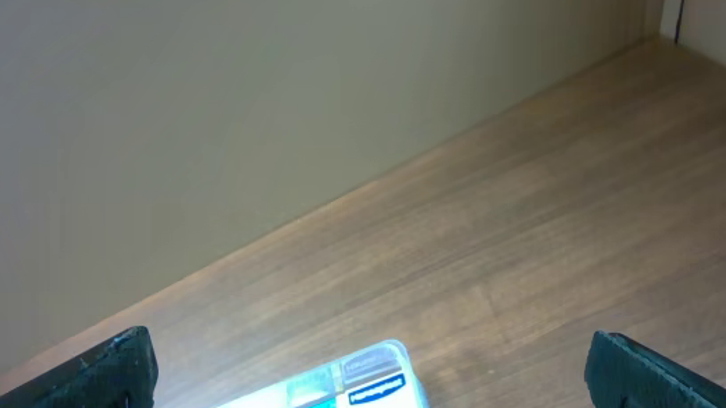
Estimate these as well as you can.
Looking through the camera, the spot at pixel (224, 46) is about 58.5 centimeters away.
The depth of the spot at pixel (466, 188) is 71.6 centimeters.
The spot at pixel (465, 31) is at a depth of 65.8 centimeters.
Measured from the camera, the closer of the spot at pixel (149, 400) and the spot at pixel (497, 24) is the spot at pixel (149, 400).
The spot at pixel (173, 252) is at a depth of 81.7 centimeters.
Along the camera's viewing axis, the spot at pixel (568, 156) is 67.0 centimeters out.
